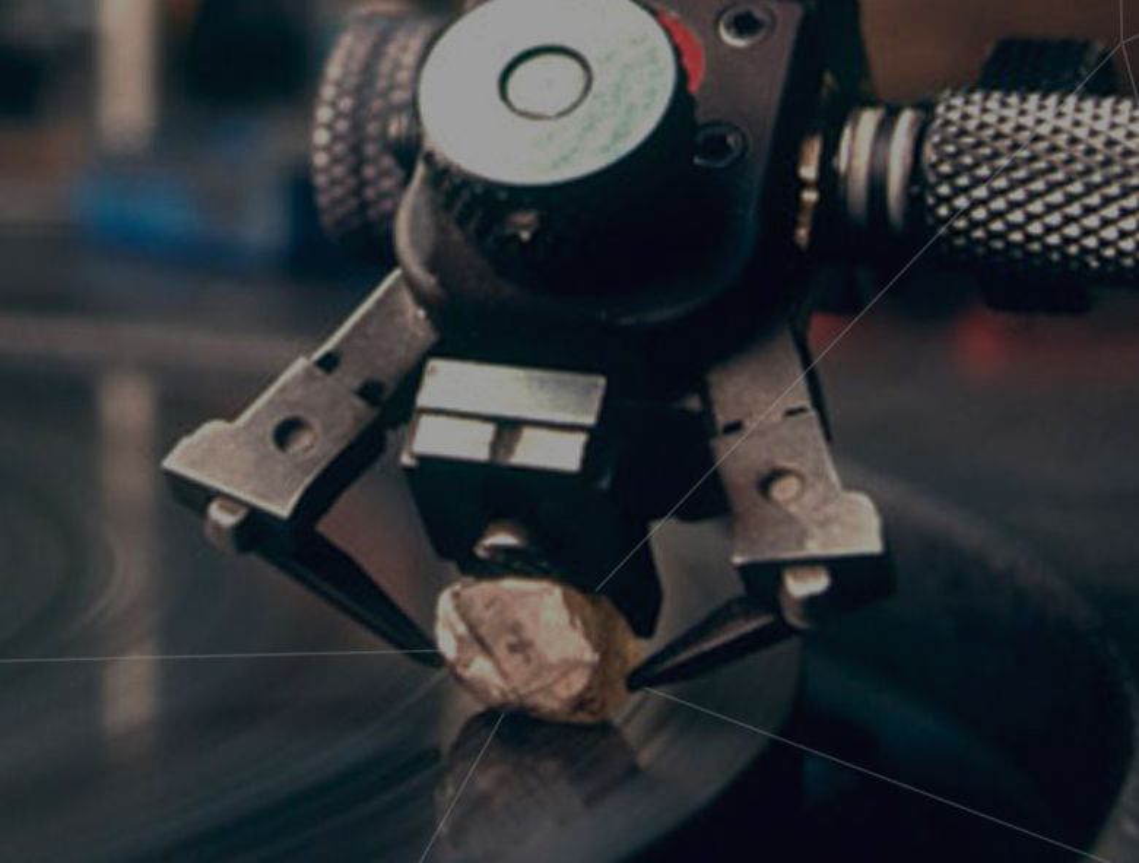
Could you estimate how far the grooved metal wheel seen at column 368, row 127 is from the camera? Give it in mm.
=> 269 millimeters
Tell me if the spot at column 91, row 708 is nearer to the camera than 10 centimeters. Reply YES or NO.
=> NO
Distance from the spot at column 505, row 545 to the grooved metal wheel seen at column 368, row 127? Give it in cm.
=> 5 centimeters
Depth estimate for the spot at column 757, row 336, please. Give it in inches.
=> 9 inches
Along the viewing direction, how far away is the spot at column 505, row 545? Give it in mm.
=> 235 millimeters
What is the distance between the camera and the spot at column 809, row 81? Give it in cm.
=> 24 centimeters
